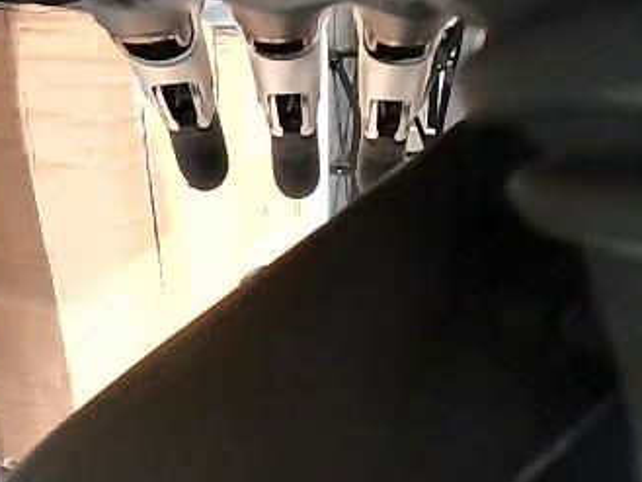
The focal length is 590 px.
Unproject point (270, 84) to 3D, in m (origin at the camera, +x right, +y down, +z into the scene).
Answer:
(-0.011, -0.035, 0.138)

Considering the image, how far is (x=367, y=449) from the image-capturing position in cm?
7.5

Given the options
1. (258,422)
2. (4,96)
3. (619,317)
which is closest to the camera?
(619,317)

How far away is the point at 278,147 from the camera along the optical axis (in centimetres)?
15.4

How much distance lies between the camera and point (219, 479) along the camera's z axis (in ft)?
0.253

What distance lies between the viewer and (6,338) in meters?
0.320

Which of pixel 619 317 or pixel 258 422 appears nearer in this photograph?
pixel 619 317

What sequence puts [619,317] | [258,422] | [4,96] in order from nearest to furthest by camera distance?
[619,317] → [258,422] → [4,96]

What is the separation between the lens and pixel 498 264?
0.255 feet

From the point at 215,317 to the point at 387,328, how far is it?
0.025 metres

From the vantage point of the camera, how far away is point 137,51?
11.6cm

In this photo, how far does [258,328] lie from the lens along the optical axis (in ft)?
0.269

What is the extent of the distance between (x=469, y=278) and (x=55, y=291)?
0.277m

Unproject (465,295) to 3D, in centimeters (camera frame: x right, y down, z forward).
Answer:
(2.0, 0.7, 7.8)

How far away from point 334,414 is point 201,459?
0.019 metres

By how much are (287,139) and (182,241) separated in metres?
0.264

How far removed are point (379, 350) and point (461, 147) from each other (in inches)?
1.18

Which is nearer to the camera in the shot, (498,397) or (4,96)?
(498,397)

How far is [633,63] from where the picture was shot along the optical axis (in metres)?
0.051

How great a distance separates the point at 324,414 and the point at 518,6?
0.053m

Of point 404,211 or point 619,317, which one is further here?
point 404,211

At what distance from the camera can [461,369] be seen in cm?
7.5

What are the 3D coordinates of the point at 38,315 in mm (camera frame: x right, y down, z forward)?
(-147, 39, 311)
